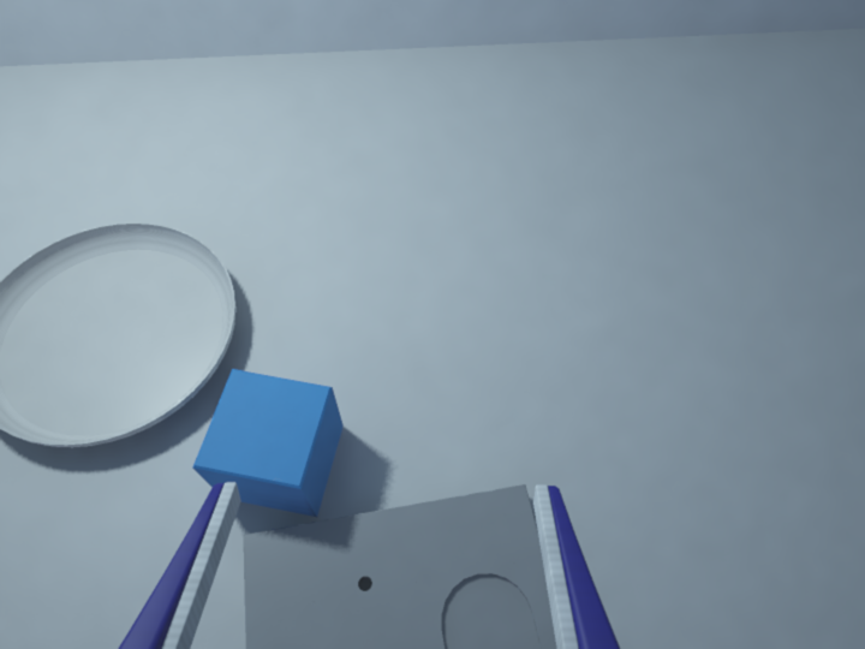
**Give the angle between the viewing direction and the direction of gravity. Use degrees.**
approx. 32°

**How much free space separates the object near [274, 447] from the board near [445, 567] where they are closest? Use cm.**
approx. 0.6 centimeters

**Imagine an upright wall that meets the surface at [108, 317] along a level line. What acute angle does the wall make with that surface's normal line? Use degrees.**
approx. 0°

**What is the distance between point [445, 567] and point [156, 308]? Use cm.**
approx. 25.6 centimeters

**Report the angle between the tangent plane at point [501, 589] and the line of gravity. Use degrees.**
approx. 90°

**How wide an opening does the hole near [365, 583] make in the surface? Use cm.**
approx. 0.7 centimeters

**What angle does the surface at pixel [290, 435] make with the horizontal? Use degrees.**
approx. 0°

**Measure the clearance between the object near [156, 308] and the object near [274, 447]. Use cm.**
approx. 3.0 centimeters

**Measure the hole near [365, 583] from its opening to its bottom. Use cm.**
approx. 1.0 centimeters

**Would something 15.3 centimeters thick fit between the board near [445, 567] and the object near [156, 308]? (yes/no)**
no

